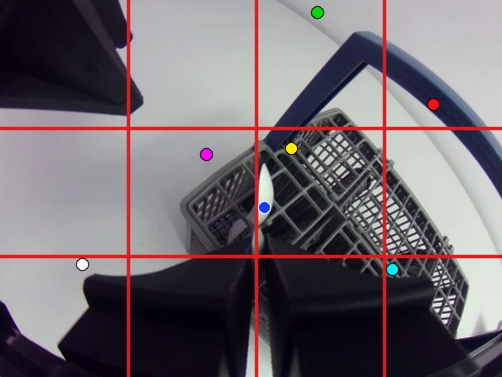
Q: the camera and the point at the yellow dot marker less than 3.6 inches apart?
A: No.
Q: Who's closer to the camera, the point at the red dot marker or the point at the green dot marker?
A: The point at the red dot marker.
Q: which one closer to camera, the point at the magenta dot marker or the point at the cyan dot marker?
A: The point at the cyan dot marker.
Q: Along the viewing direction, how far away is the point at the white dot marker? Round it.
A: About 7 inches.
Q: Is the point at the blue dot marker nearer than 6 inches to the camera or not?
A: Yes.
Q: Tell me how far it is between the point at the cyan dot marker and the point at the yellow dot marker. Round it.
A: About 4 inches.
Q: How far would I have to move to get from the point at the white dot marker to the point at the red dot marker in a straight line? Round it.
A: About 11 inches.
